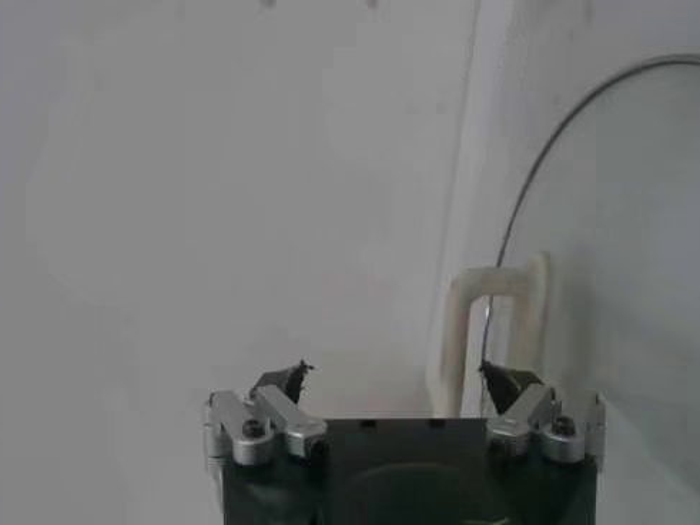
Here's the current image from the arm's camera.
Can you estimate how far the surface at (x=543, y=330) is from the surface at (x=377, y=181)? I need it in centimeters. Number only.
34.5
Can you estimate how far the surface at (x=96, y=150) is from the surface at (x=161, y=204)? I need it in centimeters. Number only.
9.6
Can you estimate how far the surface at (x=160, y=281) is from the surface at (x=399, y=197)? I need it in centimeters. Number only.
32.0
Tell me the distance from the camera to the surface at (x=445, y=199). I need it in centimeters. Number only.
60.5
How far off is the surface at (x=161, y=204) from whoever took this picture? I need it in centimeters. Number only.
58.3
Which is closest to the camera between the surface at (x=399, y=197) and the surface at (x=543, y=330)?
surface at (x=543, y=330)
